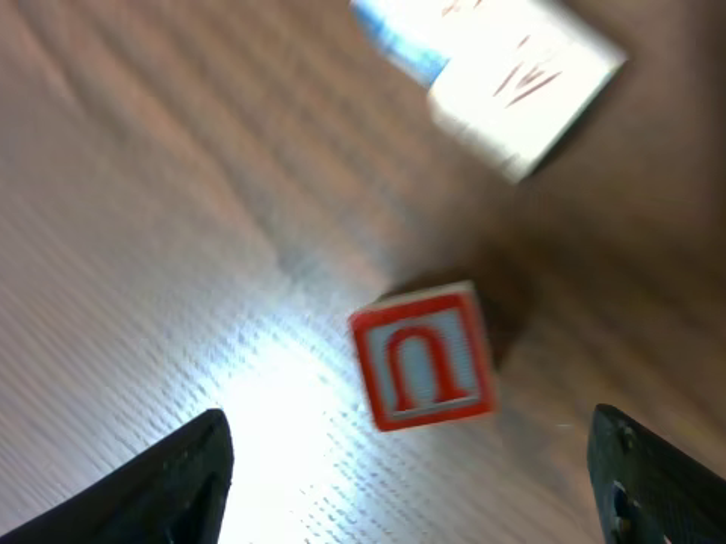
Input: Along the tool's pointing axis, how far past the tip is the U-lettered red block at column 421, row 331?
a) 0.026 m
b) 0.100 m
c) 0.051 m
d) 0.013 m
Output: a
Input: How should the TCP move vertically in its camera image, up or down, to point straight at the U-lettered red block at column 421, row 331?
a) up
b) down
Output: a
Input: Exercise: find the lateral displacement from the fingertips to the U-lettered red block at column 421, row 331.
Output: Right 0.005 m.
